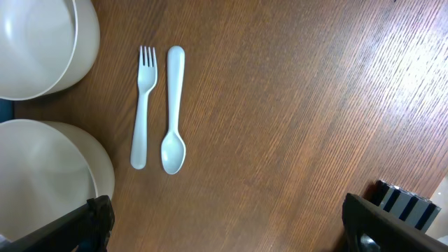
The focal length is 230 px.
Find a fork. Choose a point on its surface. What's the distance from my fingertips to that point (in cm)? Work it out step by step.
Where the fingertips would meet: at (221, 208), depth: about 9.5 cm
Fork: at (147, 80), depth: about 29.0 cm
Forward = object depth - fingertip depth = 29.0 - 9.5 = 19.5 cm
Right of the fingertips: about -9.5 cm
Down from the fingertips: about -9.2 cm
Distance = sqrt(forward^2 + right^2 + down^2) = sqrt(19.5^2 + (-9.5)^2 + (-9.2)^2) = 23.6 cm
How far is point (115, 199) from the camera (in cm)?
32.9
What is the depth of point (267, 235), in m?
0.307
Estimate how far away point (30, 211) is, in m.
0.312
